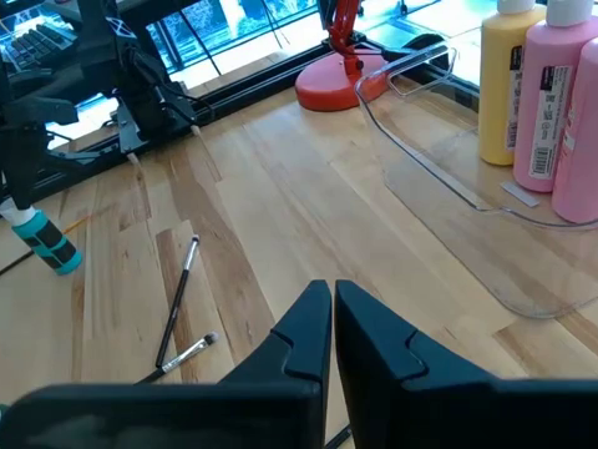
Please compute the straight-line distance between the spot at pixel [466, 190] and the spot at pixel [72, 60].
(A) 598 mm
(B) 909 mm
B
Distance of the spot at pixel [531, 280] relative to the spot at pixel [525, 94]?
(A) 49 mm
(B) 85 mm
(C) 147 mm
C
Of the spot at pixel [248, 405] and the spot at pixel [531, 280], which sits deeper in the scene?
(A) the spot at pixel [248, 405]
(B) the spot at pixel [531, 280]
B
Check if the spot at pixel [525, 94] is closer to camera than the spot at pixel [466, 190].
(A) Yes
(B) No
A
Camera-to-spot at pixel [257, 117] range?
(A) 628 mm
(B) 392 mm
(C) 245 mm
A
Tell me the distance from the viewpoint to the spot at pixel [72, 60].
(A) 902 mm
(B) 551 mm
A
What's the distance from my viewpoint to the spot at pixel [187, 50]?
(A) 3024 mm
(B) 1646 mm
A
